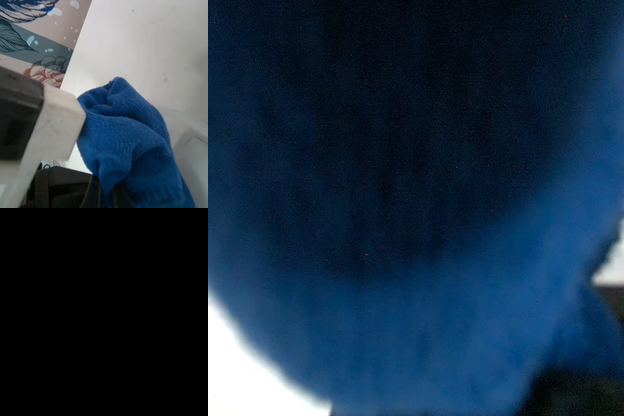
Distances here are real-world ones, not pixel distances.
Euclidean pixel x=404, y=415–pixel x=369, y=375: 1 centimetre
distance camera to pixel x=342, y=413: 7 centimetres
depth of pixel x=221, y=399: 12 centimetres
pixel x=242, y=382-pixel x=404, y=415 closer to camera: pixel x=404, y=415
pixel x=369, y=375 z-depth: 7 centimetres
